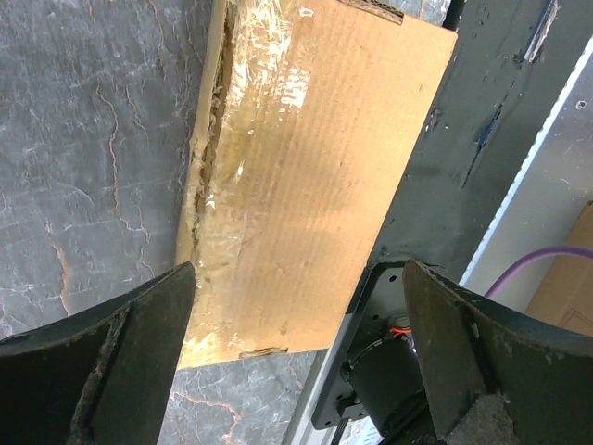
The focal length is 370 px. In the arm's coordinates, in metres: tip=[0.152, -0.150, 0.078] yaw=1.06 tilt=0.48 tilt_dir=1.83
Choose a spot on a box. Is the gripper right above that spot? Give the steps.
Box: at (318, 90)
Going straight down, the gripper lands at: (279, 237)
Gap right in the image ≈ 0.018 m
Gap up in the image ≈ 0.065 m
Image right, in the arm's axes = (cos(yaw), sin(yaw)) = (cos(1.06), sin(1.06)) = (0.489, 0.872)
Image up, in the arm's axes = (-sin(yaw), cos(yaw)) = (-0.872, 0.489)
Move = gap right × image right + gap up × image up = 0.018 × (0.489, 0.872) + 0.065 × (-0.872, 0.489) = (-0.048, 0.047) m
Goal = tip + move = (0.152, -0.150) + (-0.048, 0.047) = (0.104, -0.103) m
Length of the move = √((-0.048)² + 0.047²) = 0.067 m
Lined up (within 0.02 m)? 0.067 ≥ 0.02, so no
